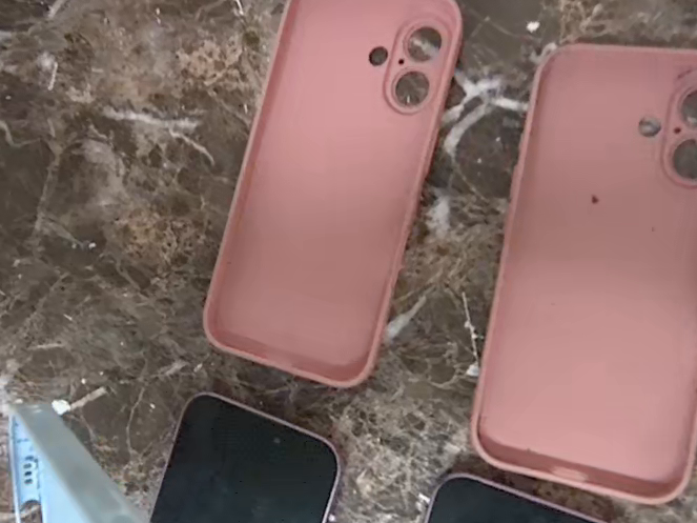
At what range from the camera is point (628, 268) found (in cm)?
27.2

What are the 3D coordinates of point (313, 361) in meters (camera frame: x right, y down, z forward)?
(-0.015, 0.039, 0.285)

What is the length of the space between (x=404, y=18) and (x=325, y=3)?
34 mm

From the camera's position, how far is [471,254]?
0.28 meters

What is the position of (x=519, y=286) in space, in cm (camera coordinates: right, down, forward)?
(6.3, 1.1, 27.7)

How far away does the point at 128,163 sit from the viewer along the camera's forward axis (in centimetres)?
31.7

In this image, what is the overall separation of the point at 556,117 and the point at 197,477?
193 millimetres

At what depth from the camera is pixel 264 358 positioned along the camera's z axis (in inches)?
11.18

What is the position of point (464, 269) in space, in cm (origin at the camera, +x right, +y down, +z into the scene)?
(4.4, 0.5, 28.4)

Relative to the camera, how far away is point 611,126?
0.925 ft

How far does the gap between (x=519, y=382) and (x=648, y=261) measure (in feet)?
0.20

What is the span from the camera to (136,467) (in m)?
0.29

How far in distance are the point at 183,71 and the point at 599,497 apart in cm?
23.7

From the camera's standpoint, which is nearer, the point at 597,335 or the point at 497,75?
the point at 597,335

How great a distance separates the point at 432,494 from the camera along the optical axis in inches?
10.26

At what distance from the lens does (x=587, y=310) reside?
272 millimetres

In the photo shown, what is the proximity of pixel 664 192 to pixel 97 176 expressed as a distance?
0.23m

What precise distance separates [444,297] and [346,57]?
10.2cm

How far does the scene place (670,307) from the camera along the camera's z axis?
26.7 centimetres
